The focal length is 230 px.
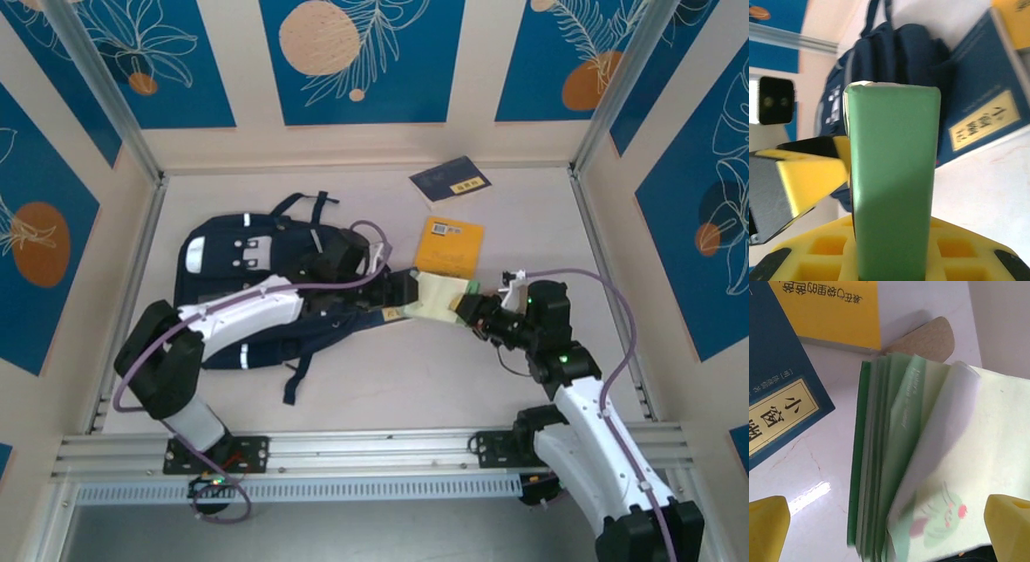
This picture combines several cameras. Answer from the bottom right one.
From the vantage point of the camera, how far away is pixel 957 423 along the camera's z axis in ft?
0.31

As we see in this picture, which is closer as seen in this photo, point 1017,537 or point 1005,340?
point 1017,537

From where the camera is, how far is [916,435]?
0.319 feet

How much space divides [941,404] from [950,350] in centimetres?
27.8

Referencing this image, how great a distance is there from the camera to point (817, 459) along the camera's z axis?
0.22m

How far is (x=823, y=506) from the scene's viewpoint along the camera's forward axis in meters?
0.23

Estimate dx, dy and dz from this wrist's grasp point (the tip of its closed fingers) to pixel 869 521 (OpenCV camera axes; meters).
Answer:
(-0.007, 0.008, 0.005)

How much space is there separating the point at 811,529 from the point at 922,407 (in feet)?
0.60

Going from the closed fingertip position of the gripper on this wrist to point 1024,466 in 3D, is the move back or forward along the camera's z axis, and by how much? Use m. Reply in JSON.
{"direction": "forward", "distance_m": 0.036}

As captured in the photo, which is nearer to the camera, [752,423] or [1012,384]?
[1012,384]

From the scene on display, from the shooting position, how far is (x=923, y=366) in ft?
0.31

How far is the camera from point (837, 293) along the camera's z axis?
22.3cm

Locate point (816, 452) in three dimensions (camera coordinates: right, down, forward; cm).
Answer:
(-7.1, 3.0, 22.1)

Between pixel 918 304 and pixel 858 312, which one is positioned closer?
pixel 858 312

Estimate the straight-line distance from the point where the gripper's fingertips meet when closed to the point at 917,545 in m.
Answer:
0.02

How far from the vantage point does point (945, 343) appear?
0.33 meters

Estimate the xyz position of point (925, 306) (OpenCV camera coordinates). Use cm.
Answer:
(5.5, -17.8, 35.8)

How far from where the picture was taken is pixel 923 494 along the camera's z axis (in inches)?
3.85

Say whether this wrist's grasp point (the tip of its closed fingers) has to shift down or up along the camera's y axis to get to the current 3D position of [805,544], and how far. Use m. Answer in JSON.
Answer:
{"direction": "down", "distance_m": 0.080}

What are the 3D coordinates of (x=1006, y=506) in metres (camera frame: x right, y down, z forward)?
(0.040, 0.029, 0.080)

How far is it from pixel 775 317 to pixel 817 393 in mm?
66

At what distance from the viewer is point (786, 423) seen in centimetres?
18.0

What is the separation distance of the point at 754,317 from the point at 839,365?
9.2cm

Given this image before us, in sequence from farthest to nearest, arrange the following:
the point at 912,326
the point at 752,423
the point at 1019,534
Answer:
the point at 912,326 > the point at 752,423 > the point at 1019,534

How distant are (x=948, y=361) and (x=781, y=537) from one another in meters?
0.39

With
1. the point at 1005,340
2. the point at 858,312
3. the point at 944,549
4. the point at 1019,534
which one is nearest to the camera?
the point at 1019,534

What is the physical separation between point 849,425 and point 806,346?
0.09 m
